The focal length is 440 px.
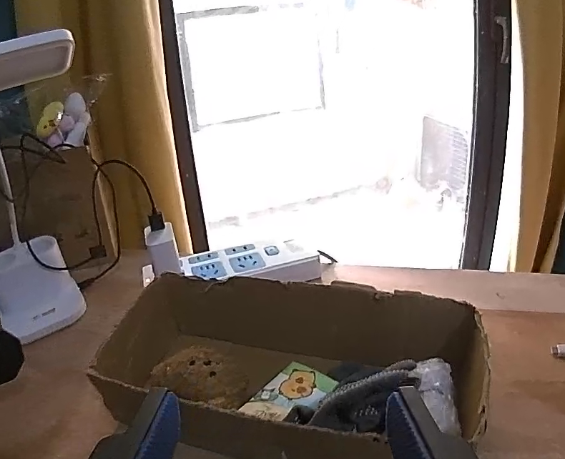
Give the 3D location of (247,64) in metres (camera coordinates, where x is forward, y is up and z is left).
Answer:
(1.581, 0.623, 0.129)

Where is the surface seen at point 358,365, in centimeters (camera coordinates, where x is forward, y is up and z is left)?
(34.0, -10.9, -6.2)

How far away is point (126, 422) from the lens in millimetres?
300

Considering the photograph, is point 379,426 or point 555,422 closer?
point 379,426

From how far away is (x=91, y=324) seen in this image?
43.2cm

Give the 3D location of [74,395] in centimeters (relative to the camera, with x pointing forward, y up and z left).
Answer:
(33.8, -14.1, 18.4)

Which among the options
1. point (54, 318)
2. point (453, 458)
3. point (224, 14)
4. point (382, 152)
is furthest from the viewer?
point (382, 152)

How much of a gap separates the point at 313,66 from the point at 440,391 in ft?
4.86

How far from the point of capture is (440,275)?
45.8 centimetres

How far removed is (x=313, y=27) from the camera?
147.0cm

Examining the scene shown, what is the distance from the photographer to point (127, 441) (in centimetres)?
8.7

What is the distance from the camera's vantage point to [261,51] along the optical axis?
1.55 meters

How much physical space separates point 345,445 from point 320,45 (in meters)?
1.51

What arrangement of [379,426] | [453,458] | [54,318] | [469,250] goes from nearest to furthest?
[453,458] → [379,426] → [54,318] → [469,250]

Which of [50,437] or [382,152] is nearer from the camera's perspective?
[50,437]

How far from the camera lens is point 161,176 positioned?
0.61 meters

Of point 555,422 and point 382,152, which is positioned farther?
point 382,152

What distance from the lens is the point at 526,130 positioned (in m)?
0.78

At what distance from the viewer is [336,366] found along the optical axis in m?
0.34

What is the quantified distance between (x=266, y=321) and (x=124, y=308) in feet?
0.61

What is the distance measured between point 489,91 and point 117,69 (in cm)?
94.8

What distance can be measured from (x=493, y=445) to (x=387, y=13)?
150.2cm

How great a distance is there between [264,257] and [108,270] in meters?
0.19
